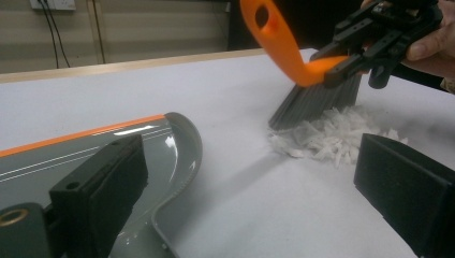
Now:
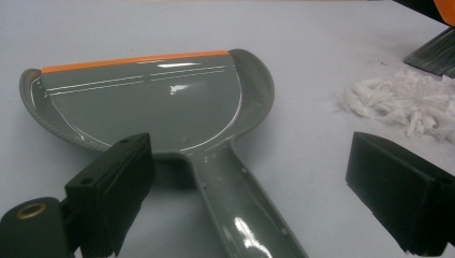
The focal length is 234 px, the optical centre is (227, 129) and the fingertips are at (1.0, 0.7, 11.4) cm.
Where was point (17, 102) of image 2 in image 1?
out of view
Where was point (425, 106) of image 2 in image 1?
[351, 139]
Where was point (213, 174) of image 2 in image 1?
[134, 256]
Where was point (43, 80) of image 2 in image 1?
out of view
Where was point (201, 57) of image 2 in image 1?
[141, 123]
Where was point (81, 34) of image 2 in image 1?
[6, 118]
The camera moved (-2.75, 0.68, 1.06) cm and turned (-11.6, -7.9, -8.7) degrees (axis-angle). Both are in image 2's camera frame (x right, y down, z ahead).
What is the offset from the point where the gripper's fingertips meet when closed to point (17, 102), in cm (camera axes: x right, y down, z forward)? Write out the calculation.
Match in image 1: out of view, so can't triangulate
Depth ≈ 17.8 cm
Right of the camera ≈ -16.2 cm
Down from the camera ≈ -2.0 cm
From the fingertips = (right, down, depth) - fingertips = (-16.2, -2.0, 17.8) - (1.0, 0.7, 11.4) = (-17.2, -2.7, 6.4) cm
Between the fingers? no
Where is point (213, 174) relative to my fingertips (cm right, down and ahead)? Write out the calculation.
Match in image 1: (134, 256)
Lens distortion: small
With the camera's turn undone = (134, 256) rotated by (11.6, 7.9, 8.7) degrees = (163, 185)
Parallax in x = 163 - 213 = -50 px
Pixels from centre = 163 - 227 = -64 px
Depth = (focal length * move right - pixels from centre * move ahead) / parallax = (234 * (-2.75) - (-64) * 1.06) / (-50) = (-643.5 - (-67.84)) / (-50) = -575.66 / (-50) = 11.5 cm
Right of the camera = (x - centre x) * depth / focal length = (213 - 227) * 11.5 / 234 = -0.7 cm
Down from the camera = (y - centre y) * depth / focal length = (174 - 129) * 11.5 / 234 = 2.2 cm
From the fingertips = (right, down, depth) - fingertips = (-0.7, 2.2, 11.5) - (1.0, 0.7, 11.4) = (-1.7, 1.5, 0.1) cm
Between the fingers? maybe
